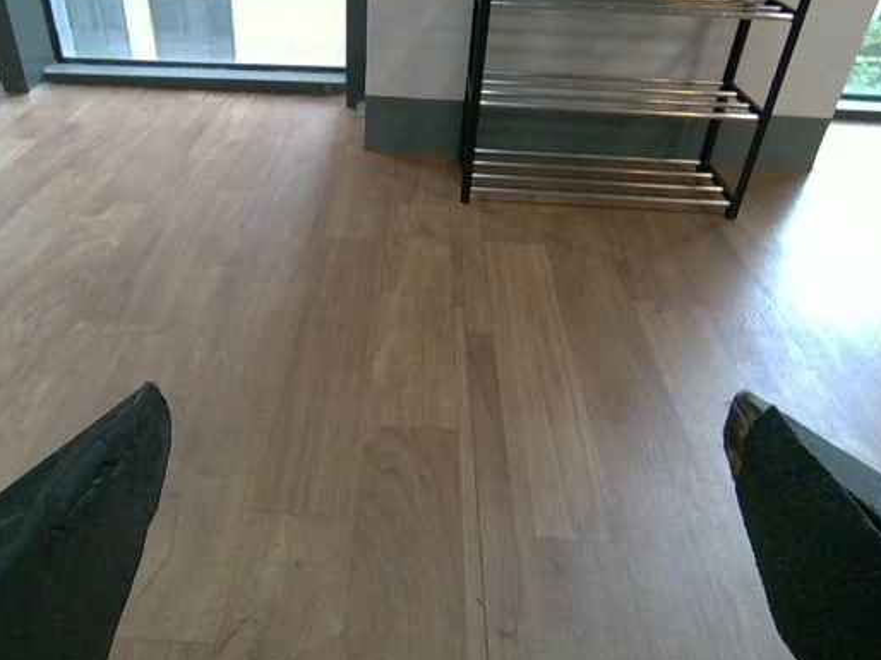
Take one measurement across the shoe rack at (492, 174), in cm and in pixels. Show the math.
True span ~ 52.7 cm
Opposite edges: (473, 11), (802, 32)
Span in pixels = sqrt((802 - 473)**2 + (32 - 11)**2) = 330 px
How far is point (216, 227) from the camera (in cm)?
113.9
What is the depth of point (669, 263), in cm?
104.2
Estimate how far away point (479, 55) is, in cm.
115.6
